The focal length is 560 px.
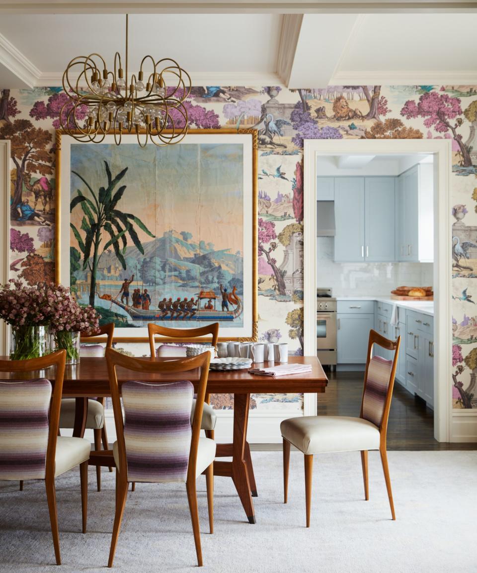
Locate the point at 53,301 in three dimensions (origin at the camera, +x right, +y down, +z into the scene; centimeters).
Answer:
(-95, 8, 290)

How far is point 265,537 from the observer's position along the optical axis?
8.91ft

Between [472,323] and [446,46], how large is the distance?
2069 millimetres

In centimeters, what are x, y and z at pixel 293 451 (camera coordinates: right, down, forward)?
(41, 122, 419)

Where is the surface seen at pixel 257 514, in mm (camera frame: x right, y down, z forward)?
(101, 1209, 2992)

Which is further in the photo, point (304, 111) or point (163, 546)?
point (304, 111)

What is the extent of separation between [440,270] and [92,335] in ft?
8.92

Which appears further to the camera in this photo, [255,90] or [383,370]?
[255,90]

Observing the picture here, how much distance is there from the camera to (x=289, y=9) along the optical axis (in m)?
2.03

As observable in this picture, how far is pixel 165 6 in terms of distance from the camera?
6.74ft

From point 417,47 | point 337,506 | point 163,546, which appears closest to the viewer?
point 163,546

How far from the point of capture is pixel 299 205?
4465 millimetres

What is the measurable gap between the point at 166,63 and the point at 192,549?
331cm

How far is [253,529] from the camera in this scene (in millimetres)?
2807

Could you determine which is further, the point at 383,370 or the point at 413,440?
the point at 413,440

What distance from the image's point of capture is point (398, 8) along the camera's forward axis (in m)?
2.02

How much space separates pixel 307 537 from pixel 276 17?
2.93 metres

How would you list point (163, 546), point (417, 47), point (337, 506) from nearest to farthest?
point (163, 546) → point (337, 506) → point (417, 47)

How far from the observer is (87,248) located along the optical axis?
175 inches

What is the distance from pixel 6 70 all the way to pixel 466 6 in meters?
3.26

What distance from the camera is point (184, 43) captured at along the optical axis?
383cm

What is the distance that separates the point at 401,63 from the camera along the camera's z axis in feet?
13.8

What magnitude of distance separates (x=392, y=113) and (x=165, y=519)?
3.38 m
